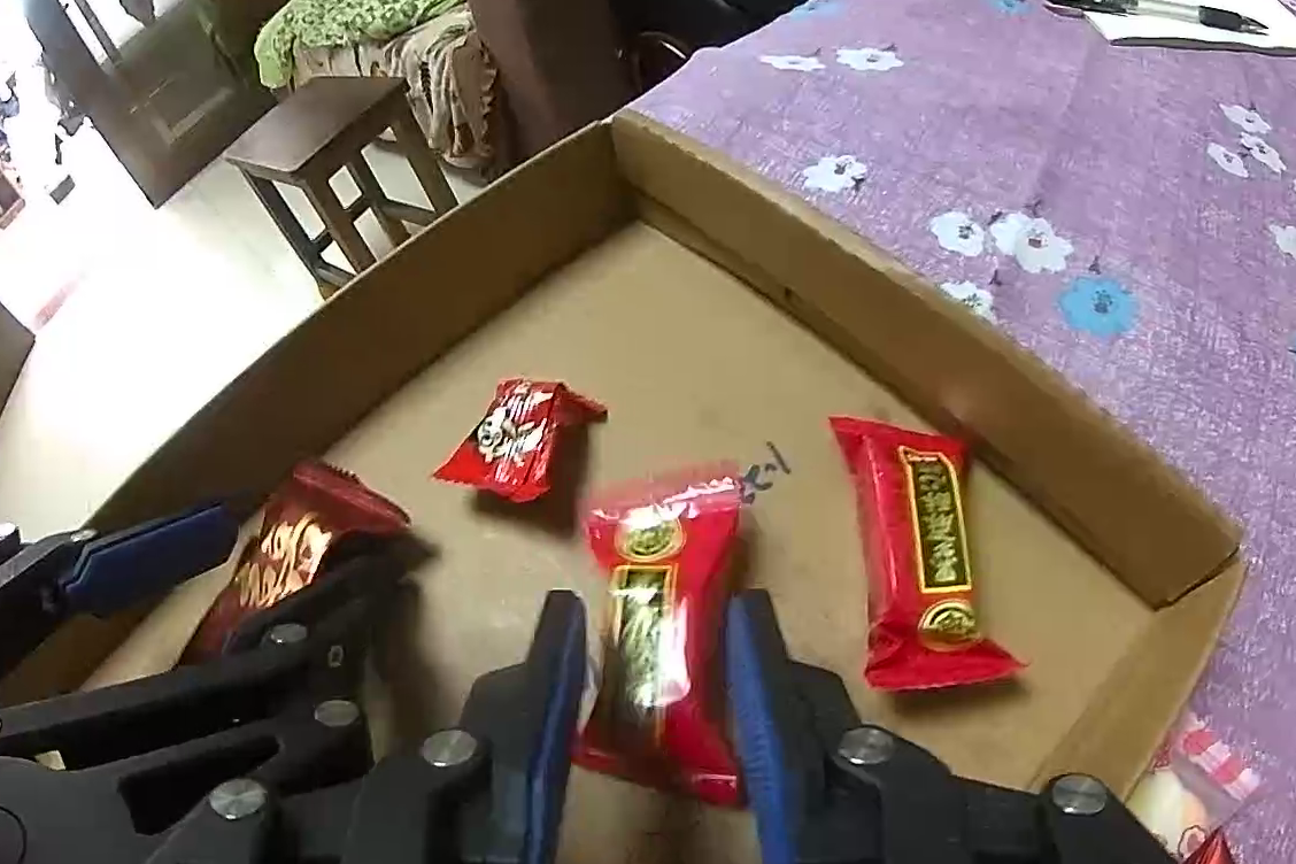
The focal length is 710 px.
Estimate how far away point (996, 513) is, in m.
0.151
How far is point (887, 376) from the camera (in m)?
0.170
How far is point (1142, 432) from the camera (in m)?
0.154
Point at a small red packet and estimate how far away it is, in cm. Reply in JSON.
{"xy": [518, 450], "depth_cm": 16.4}
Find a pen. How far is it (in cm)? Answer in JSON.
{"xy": [1156, 8], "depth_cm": 26.2}
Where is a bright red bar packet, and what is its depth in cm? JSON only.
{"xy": [665, 629], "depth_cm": 13.1}
